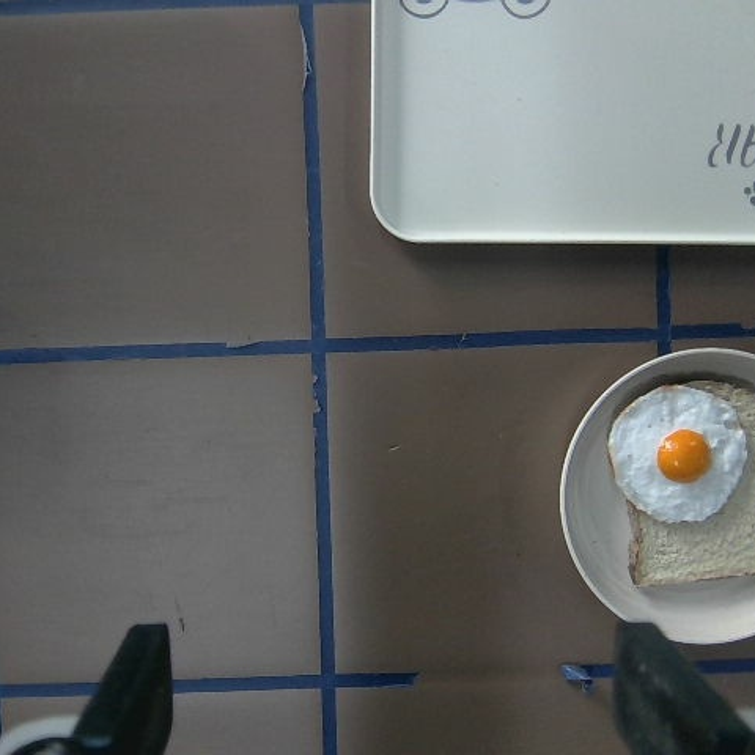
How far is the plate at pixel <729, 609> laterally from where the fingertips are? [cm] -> right by 26.4 cm
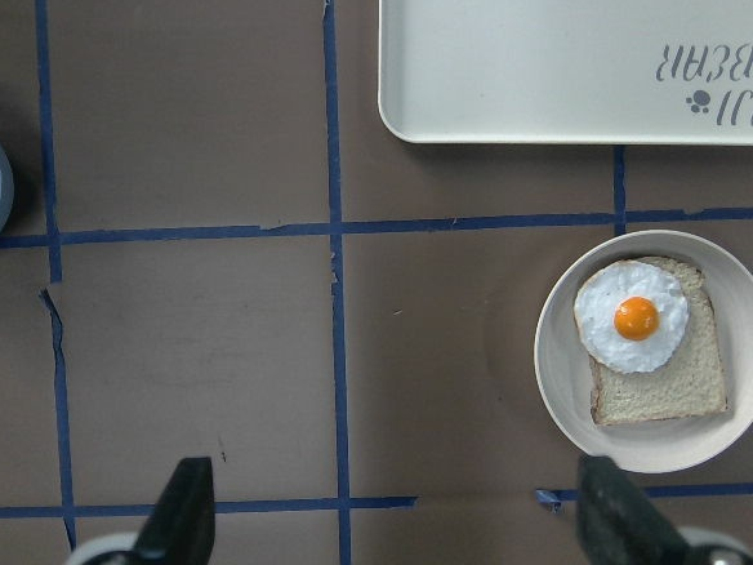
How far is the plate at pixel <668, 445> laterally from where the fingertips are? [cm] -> right by 26.1 cm
